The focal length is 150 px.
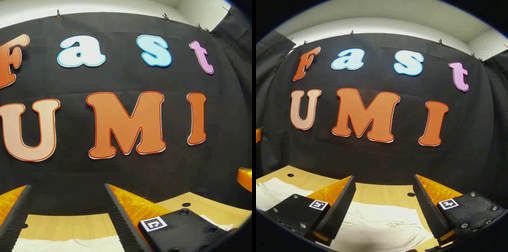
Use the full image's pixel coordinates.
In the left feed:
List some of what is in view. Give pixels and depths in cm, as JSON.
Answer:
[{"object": "table", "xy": [68, 226], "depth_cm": 52.1}, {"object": "black cloth wall", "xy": [68, 176], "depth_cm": 65.6}]

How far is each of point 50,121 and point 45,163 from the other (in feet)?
0.794

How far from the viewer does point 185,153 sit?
0.751 m

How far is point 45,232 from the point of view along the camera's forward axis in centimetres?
43.4

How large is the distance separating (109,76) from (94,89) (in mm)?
112

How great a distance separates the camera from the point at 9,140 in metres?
0.548

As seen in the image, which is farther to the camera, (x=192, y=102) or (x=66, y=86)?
(x=192, y=102)

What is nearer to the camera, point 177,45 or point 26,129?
point 26,129

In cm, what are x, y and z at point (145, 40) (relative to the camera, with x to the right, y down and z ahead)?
(17.9, -58.1, 78.2)

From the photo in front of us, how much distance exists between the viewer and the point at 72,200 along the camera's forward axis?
0.664m

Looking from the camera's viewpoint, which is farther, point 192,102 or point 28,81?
point 192,102

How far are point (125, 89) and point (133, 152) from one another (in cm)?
35.4

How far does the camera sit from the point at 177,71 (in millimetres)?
818

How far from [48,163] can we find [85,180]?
0.219 metres

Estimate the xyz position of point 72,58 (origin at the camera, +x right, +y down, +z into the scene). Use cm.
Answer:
(-25.4, -41.0, 66.8)

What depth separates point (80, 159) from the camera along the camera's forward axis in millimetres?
674

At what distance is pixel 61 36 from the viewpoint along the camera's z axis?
0.671 m

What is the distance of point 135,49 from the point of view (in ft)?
2.539
